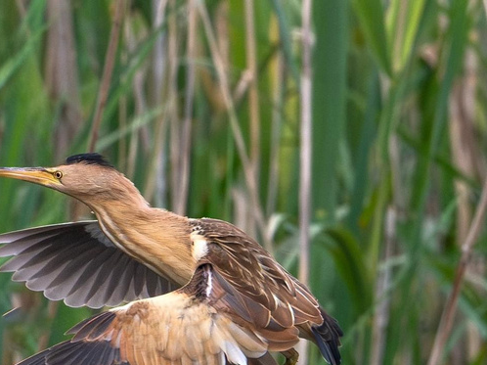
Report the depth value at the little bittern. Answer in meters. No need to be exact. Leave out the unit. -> 1.03
